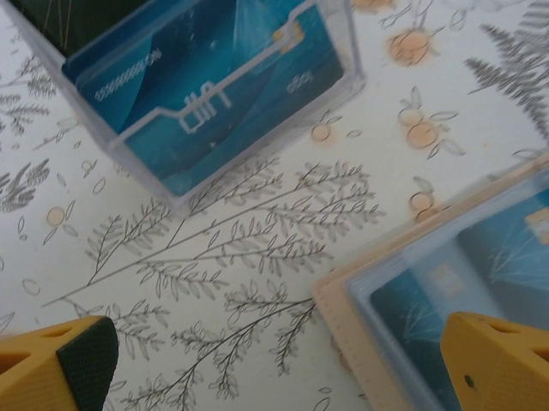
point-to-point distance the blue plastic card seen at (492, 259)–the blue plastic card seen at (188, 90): 127 millimetres.
